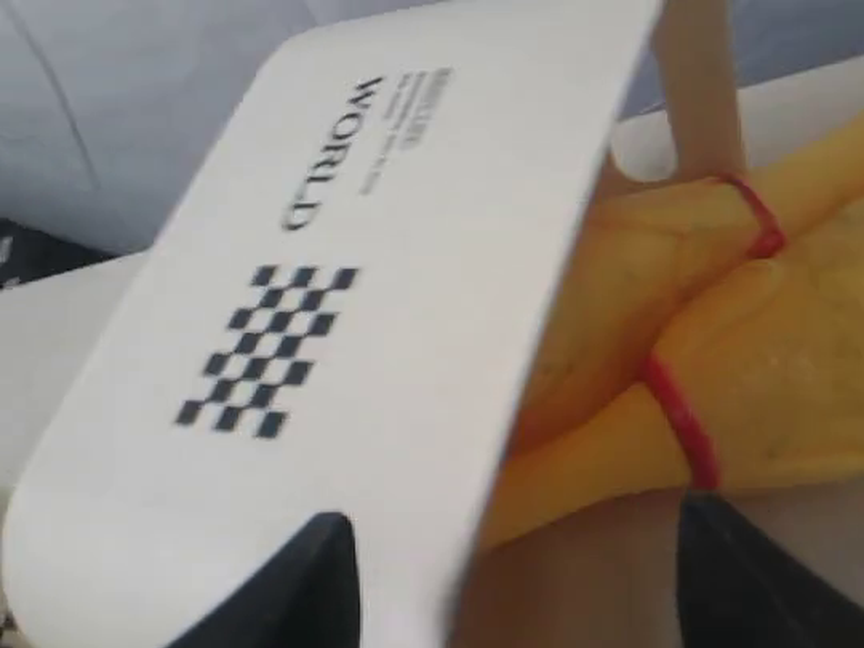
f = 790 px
Are my fingertips within 79 mm of the chicken at <834, 352>? Write 1 for yes and 0 for no.
=> 0
